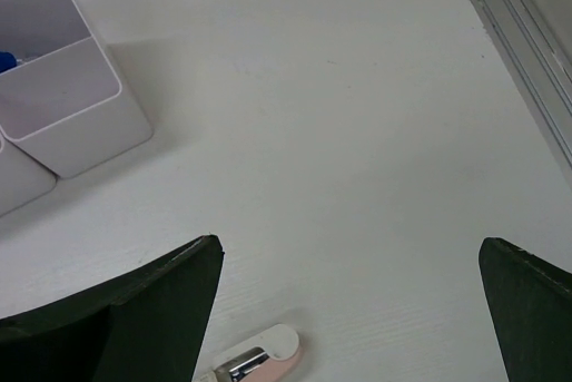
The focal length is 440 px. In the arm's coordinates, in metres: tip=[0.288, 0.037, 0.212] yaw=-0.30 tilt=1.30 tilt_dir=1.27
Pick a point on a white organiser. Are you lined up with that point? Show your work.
White organiser: at (60, 97)
Spot straight below the gripper: (346, 330)
Offset right in the image ≈ -0.250 m
Offset up in the image ≈ 0.184 m
Image right, in the arm's axes = (cos(yaw), sin(yaw)) = (cos(-0.30), sin(-0.30)) = (0.955, -0.296)
Image up, in the arm's axes = (-sin(yaw), cos(yaw)) = (0.296, 0.955)
Move = offset right × image right + offset up × image up = -0.250 × (0.955, -0.296) + 0.184 × (0.296, 0.955) = (-0.184, 0.250) m
Goal = tip + move = (0.288, 0.037) + (-0.184, 0.250) = (0.104, 0.287) m
Distance to move = √((-0.184)² + 0.250²) = 0.310 m
Lined up (within 0.02 m)? 0.310 ≥ 0.02, so no
